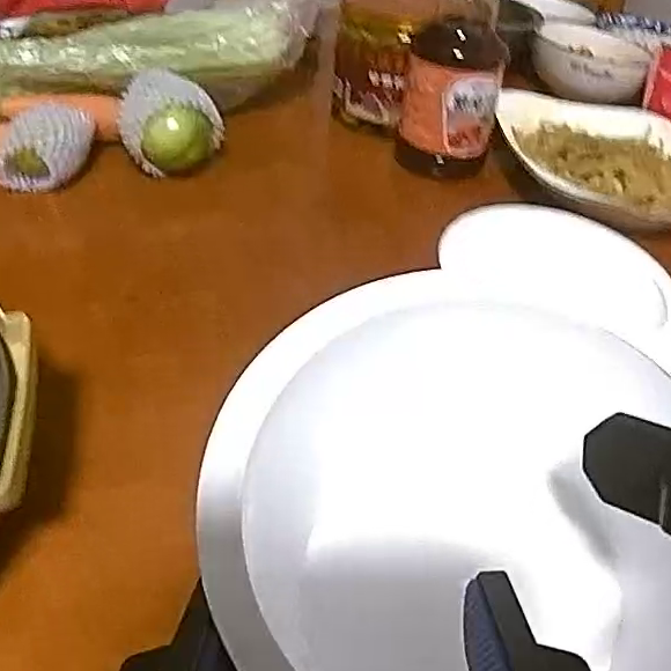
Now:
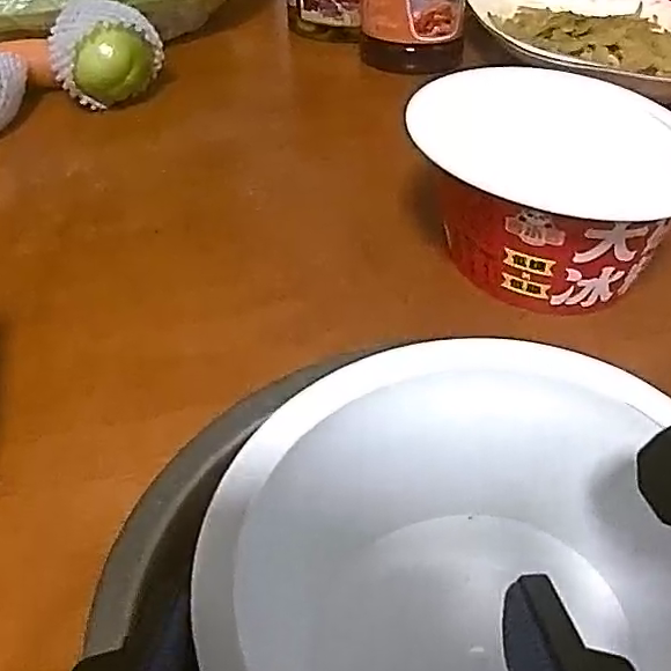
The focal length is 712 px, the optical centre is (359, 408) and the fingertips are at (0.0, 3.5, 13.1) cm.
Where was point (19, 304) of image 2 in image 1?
[95, 361]
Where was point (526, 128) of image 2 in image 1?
[536, 263]
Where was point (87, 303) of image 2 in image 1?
[158, 369]
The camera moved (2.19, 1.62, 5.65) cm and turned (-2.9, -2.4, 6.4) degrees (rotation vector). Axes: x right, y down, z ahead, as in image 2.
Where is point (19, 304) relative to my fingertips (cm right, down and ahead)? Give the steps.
In image 1: (95, 361)
Lens distortion: too large to triangulate
Estimated depth: about 24.5 cm
Right of the camera: about -12.8 cm
Down from the camera: about -3.9 cm
Offset = (right, down, depth) - fingertips = (-12.8, -3.9, 24.5) - (0.0, 3.5, 13.1) = (-12.8, -7.4, 11.4) cm
Would closing now pinch that exact spot? no
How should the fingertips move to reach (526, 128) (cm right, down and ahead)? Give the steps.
In image 1: (536, 263)
Lens distortion: too large to triangulate
Estimated depth: about 25.4 cm
Right of the camera: about 6.5 cm
Down from the camera: about -10.8 cm
Offset = (right, down, depth) - fingertips = (6.5, -10.8, 25.4) - (0.0, 3.5, 13.1) = (6.5, -14.3, 12.3) cm
Would closing now pinch that exact spot? no
